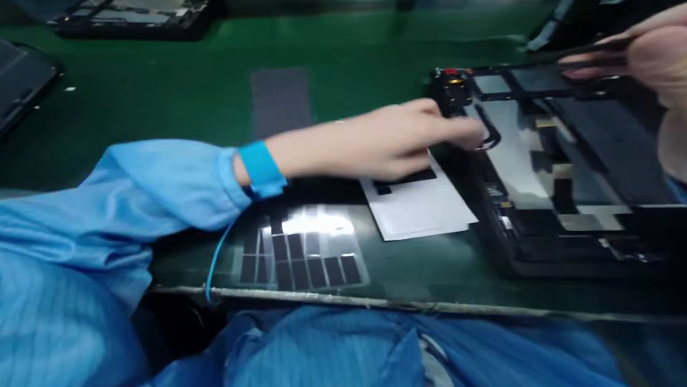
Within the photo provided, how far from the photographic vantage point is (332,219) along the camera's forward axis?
0.23 meters

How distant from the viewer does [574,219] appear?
22.3cm

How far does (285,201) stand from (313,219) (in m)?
0.03

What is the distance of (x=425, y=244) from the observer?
22.9cm

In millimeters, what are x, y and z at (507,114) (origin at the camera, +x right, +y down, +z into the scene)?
(149, -99, 268)

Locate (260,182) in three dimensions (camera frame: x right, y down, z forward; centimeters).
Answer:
(-5.3, -0.9, 15.9)

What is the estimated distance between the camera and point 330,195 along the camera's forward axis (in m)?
0.23

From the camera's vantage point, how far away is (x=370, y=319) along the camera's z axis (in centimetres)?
21.4

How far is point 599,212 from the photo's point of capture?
0.750 feet

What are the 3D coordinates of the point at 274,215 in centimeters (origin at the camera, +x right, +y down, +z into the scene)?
(-6.0, 2.5, 22.4)

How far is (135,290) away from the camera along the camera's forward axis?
6.71 inches

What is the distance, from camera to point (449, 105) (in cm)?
26.0

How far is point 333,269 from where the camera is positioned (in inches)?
8.38
